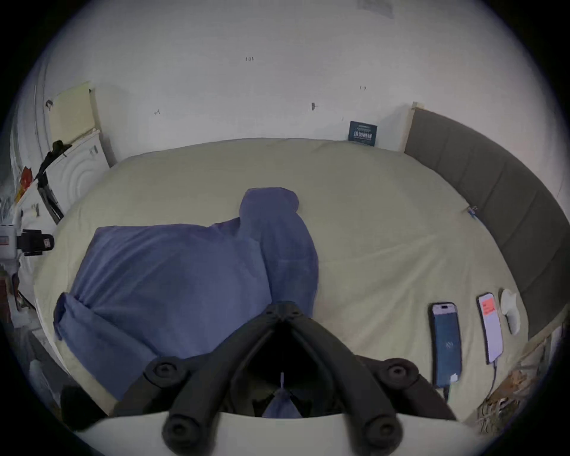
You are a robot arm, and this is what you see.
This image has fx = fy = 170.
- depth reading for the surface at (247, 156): 603 millimeters
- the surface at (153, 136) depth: 809 millimeters
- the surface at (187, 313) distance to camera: 189 millimeters
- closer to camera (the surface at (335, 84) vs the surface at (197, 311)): the surface at (197, 311)
